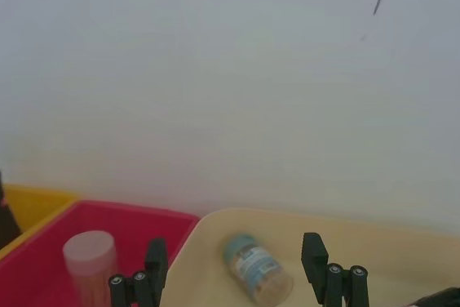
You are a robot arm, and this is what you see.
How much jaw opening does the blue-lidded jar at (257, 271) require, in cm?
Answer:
4.8cm
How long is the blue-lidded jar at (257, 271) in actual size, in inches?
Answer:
3.8in
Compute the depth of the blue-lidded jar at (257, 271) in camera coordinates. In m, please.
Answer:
0.362m
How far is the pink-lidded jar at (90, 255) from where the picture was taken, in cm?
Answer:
31.5cm
